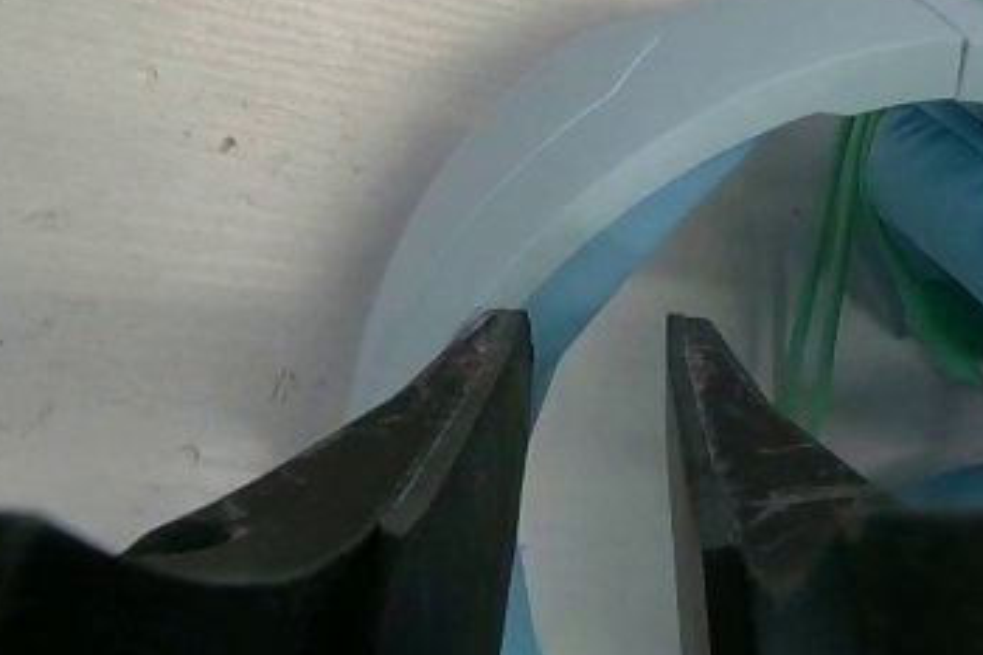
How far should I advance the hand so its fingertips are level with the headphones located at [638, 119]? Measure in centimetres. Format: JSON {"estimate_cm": 2.6}
